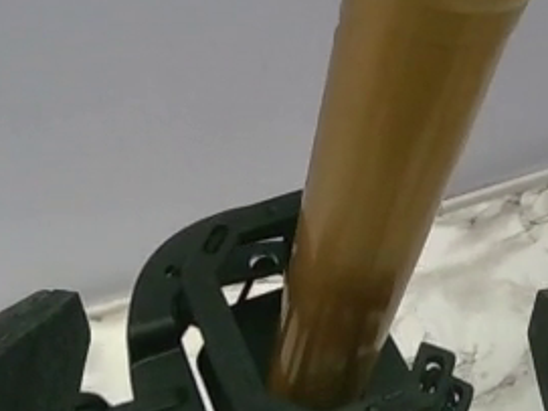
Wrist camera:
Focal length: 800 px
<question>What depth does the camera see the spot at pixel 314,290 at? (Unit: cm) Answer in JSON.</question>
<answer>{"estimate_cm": 18.6}</answer>
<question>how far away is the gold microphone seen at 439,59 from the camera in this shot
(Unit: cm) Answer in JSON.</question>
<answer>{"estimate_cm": 13.6}</answer>
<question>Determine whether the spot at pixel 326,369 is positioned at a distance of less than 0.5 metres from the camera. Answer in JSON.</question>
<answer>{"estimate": true}</answer>
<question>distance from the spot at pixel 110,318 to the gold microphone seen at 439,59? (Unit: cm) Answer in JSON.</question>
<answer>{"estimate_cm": 44.4}</answer>
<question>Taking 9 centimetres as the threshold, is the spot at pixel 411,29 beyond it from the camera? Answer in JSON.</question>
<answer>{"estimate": true}</answer>
